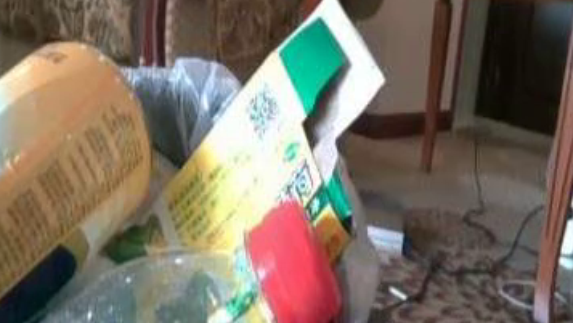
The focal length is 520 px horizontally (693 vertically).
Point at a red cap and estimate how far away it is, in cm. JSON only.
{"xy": [288, 272], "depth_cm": 15.8}
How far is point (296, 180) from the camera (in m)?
0.198
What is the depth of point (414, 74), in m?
2.865
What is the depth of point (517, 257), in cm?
155.9
